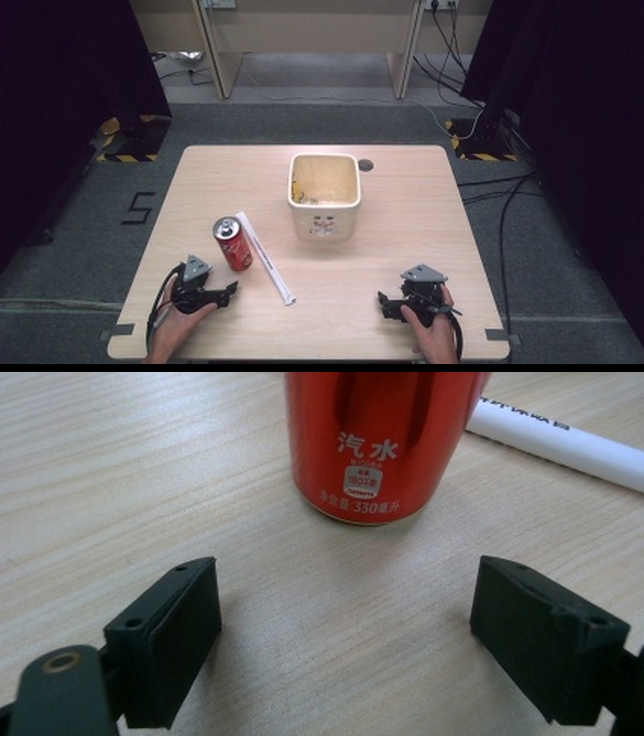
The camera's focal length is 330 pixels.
What's the 3D distance the can at pixel (380, 443) to the white tube at pixel (561, 443)?
9 cm

what is distance of pixel (214, 552) to the camera
12 cm

is the camera less than 20 cm away from the can at pixel (380, 443)
yes

What distance separates pixel (526, 467) from the camera?
14 cm

How much distance separates the camera from the white tube at pixel (561, 443)?
13 cm

Please tell me the depth of pixel (298, 577) as seen from the camera.
11 cm

Next, the distance between pixel (214, 552) and pixel (298, 577).
3 cm

